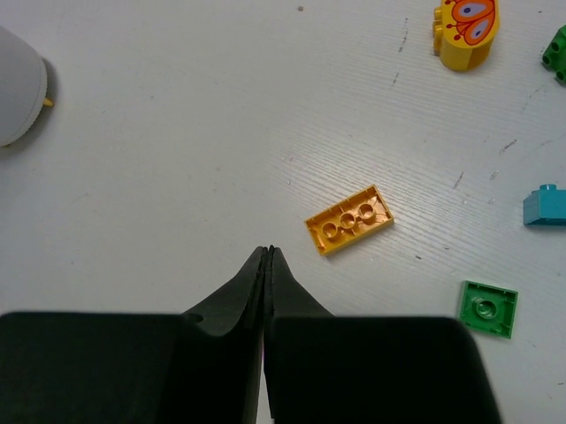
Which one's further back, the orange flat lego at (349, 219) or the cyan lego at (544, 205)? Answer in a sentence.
I think the orange flat lego.
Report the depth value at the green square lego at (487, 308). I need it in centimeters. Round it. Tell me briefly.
Roughly 24 centimetres.
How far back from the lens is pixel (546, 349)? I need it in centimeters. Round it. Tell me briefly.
Approximately 24 centimetres.
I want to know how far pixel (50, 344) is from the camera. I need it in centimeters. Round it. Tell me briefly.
About 3 centimetres.
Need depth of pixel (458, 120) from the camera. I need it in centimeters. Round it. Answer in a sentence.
It's 28 centimetres away.
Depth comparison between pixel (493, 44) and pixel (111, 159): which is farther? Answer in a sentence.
Pixel (111, 159), it's more distant.
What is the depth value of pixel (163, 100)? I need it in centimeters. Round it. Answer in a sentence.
It's 38 centimetres away.
